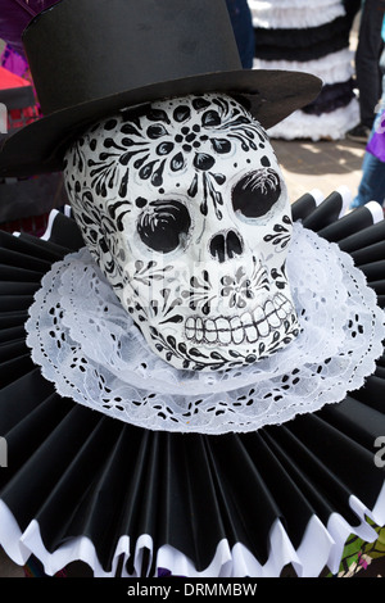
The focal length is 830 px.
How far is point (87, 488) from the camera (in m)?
0.709
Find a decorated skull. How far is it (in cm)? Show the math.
Pixel: (190, 227)
Endpoints: (139, 109), (247, 363)
Apparent span = √((247 − 139)² + (363 − 109)²) = 276 px
Real span ≈ 25.0 cm
Distance = focal length × real span / apparent span = 830 × 25.0 / 276 = 75.2 cm
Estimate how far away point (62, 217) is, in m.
1.063
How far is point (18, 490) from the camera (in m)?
0.691
